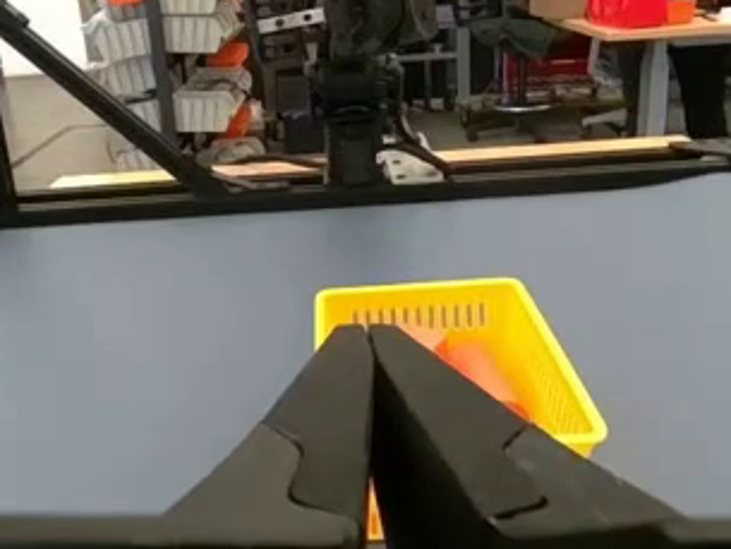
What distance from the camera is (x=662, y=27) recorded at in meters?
2.39

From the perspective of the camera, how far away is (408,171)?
2.531ft

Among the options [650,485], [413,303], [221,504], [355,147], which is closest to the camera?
[221,504]

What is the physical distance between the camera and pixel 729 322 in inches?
20.07

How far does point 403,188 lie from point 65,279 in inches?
12.58

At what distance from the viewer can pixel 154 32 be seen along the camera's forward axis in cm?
255.3

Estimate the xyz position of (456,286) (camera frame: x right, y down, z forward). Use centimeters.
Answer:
(4.9, 0.6, 44.1)

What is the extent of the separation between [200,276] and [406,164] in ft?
0.88

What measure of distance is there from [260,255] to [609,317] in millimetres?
278

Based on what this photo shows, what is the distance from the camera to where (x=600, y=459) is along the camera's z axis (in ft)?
1.27

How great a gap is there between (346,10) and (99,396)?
11.72 inches

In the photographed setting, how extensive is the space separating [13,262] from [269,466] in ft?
2.18

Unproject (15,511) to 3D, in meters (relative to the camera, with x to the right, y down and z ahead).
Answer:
(-0.165, 0.112, 0.357)

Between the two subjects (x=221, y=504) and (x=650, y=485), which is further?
(x=650, y=485)

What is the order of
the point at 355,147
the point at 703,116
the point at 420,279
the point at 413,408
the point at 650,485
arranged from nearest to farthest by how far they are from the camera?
the point at 413,408, the point at 650,485, the point at 420,279, the point at 355,147, the point at 703,116

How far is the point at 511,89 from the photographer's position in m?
4.11

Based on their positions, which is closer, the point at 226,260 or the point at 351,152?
the point at 226,260

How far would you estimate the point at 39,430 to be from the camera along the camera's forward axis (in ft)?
1.38

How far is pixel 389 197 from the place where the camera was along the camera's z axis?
742 mm

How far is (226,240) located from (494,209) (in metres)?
0.25

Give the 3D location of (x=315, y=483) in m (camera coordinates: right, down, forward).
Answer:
(-0.004, 0.017, 0.063)

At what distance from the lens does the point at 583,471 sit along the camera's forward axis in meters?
0.07

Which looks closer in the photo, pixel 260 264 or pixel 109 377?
pixel 109 377
